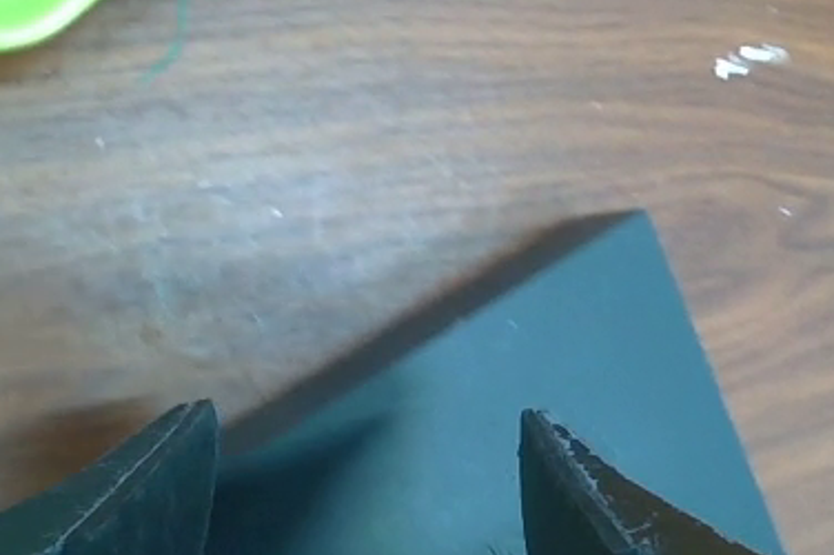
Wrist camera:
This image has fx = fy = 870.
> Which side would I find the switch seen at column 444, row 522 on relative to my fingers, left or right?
right
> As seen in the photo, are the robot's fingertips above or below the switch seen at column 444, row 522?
above
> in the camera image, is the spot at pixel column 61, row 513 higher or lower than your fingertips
lower
